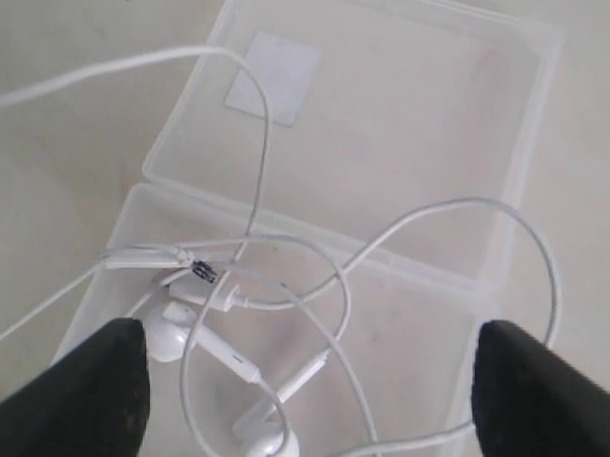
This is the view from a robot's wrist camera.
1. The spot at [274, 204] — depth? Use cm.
Approximately 19.7 centimetres.
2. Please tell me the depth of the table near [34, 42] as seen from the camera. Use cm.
About 22.0 centimetres from the camera.
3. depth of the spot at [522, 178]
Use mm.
199 millimetres or so.
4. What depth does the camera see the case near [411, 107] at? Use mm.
Depth: 207 millimetres.
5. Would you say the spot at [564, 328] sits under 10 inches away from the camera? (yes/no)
Yes.
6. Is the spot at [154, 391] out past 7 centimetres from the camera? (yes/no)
Yes.
